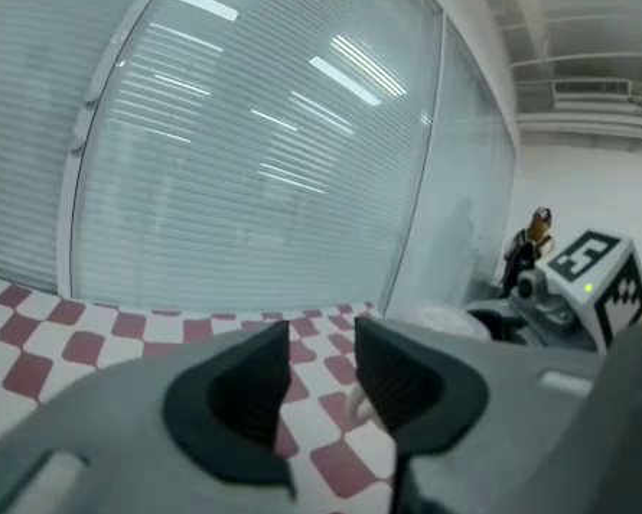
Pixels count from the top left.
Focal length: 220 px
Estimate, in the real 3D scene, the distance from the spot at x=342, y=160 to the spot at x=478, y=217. Just about 142.2 centimeters.
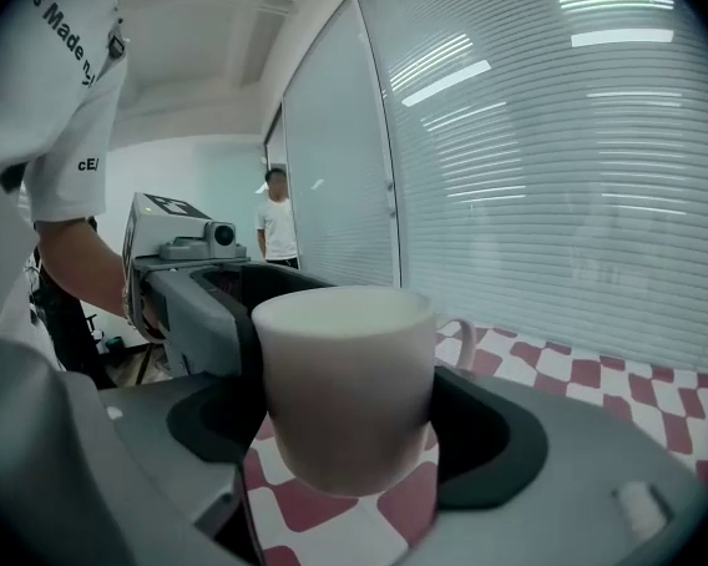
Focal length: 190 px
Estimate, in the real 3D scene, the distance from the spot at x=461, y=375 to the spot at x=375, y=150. Just about 77.0 centimeters.
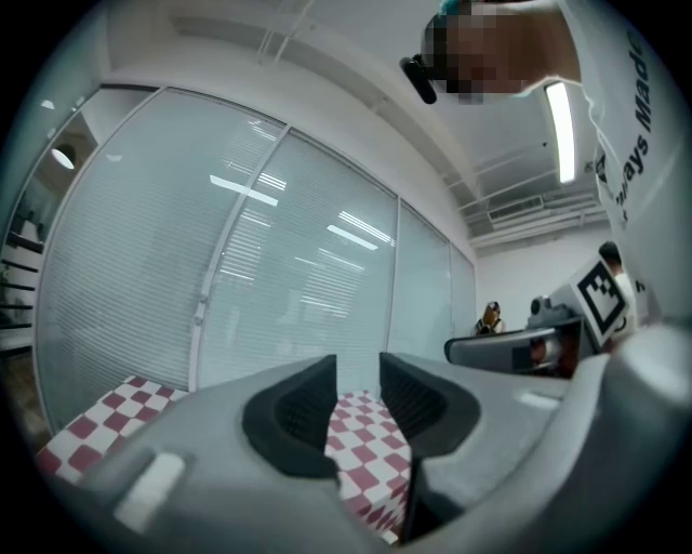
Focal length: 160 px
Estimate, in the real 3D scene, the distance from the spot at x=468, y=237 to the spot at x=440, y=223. Just about 118.6 centimeters.
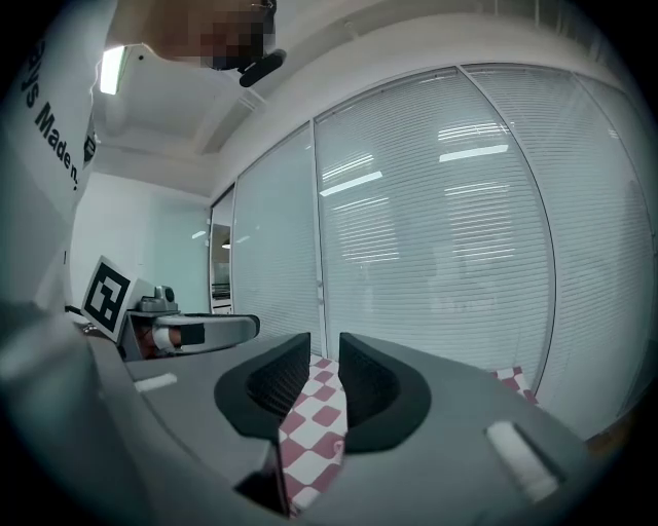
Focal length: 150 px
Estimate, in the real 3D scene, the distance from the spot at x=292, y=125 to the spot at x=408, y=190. Just about 116.5 centimeters.
